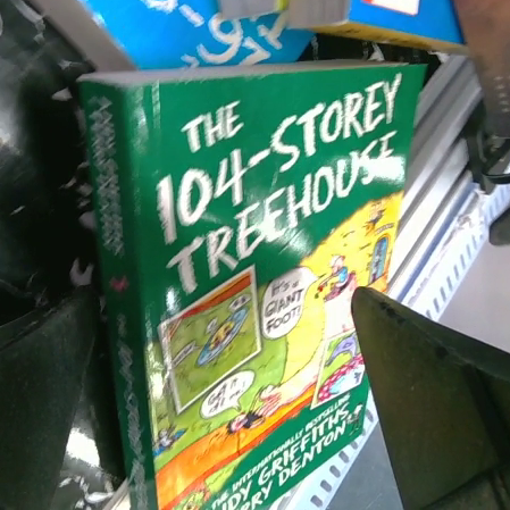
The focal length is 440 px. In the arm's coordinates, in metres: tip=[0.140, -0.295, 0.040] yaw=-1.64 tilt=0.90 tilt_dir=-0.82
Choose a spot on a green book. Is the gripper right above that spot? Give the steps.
Green book: pixel (255, 283)
Going straight down, the gripper lands at: (227, 298)
Gap right in the image ≈ 0.006 m
Gap up in the image ≈ 0.005 m
Image right, in the arm's axes = (cos(yaw), sin(yaw)) = (cos(-1.64), sin(-1.64)) = (-0.069, -0.998)
Image up, in the arm's axes = (-sin(yaw), cos(yaw)) = (0.998, -0.069)
Move = gap right × image right + gap up × image up = 0.006 × (-0.069, -0.998) + 0.005 × (0.998, -0.069) = (0.005, -0.006) m
Target = tip + move = (0.140, -0.295) + (0.005, -0.006) = (0.145, -0.301) m
Distance to move = √(0.005² + (-0.006)²) = 0.008 m
Lined up (within 0.02 m)? 0.008 < 0.02, so yes
